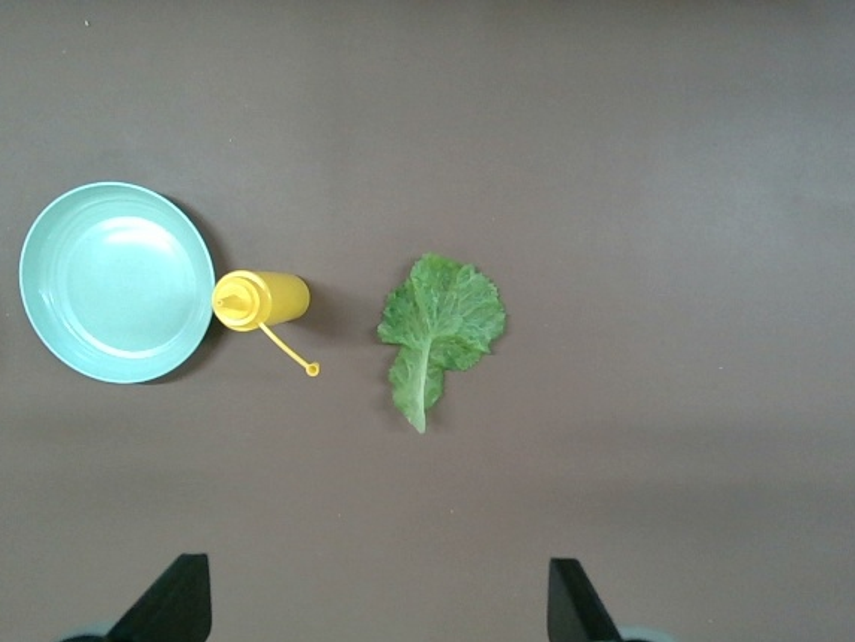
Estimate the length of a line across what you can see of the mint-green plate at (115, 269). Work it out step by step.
Real size ≈ 20.0 cm
Edge pixels: (117, 182), (117, 382)
Size in pixels = 382 - 182 = 200 px
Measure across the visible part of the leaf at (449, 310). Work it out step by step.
Real size ≈ 14.0 cm
Edge pixels: (391, 381), (481, 273)
Size in pixels = √((481 - 391)² + (381 - 273)²) = 141 px
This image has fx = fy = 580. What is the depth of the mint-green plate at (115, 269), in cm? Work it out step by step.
Distance from the camera = focal length × real size / size in pixels = 580 × 20.0 / 200 = 58.0 cm
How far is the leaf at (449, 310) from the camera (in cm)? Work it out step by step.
Distance from the camera = focal length × real size / size in pixels = 580 × 14.0 / 141 = 57.6 cm
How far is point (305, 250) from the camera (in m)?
0.585
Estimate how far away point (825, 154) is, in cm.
55.3
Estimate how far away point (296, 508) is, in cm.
62.6
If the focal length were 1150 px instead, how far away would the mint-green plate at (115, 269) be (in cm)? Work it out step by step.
Distance from the camera = focal length × real size / size in pixels = 1150 × 20.0 / 200 = 115.0 cm
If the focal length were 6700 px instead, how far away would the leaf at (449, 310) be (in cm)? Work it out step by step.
Distance from the camera = focal length × real size / size in pixels = 6700 × 14.0 / 141 = 665.2 cm
